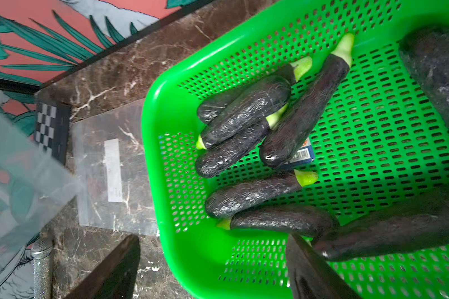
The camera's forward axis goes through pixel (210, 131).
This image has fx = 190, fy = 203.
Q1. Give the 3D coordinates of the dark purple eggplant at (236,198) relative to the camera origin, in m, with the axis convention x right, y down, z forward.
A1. [0.035, 0.079, 0.255]

